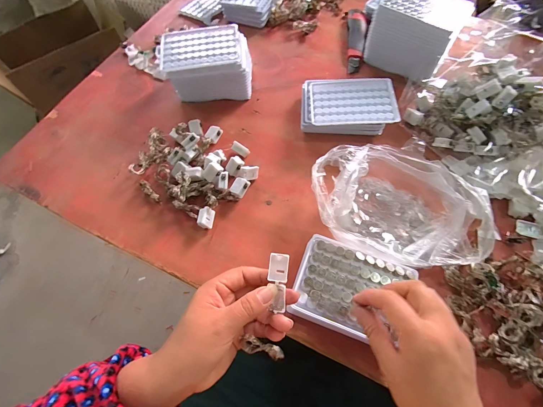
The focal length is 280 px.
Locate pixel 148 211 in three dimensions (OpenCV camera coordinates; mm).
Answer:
(-178, 11, 399)

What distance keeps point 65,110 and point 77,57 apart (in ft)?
2.179

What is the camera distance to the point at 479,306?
331mm

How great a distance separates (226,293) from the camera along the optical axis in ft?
0.902

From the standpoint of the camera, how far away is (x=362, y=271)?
1.085 ft

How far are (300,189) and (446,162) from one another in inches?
8.88

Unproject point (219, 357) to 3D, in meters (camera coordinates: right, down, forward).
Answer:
(-0.046, 0.137, 0.246)

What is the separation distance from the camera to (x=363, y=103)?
1.419ft

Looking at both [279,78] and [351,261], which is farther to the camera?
[279,78]

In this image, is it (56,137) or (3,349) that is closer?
(56,137)

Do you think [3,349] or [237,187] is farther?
[3,349]

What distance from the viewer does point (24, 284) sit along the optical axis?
88.0 centimetres

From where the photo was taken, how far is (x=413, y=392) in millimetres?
218

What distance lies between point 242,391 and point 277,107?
44.5cm

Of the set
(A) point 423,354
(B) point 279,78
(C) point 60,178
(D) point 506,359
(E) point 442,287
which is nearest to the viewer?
(A) point 423,354

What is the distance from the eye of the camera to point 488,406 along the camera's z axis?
0.961 ft

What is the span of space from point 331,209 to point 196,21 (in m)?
0.548

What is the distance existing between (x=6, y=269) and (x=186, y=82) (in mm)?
931

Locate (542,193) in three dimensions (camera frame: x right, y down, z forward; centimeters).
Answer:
(35.8, -1.3, 36.6)

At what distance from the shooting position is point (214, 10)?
60.5 cm

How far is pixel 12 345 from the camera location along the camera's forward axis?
0.760 m

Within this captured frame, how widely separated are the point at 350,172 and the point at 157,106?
0.363m

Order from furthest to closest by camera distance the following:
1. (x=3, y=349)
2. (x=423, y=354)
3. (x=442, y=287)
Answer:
(x=3, y=349)
(x=442, y=287)
(x=423, y=354)
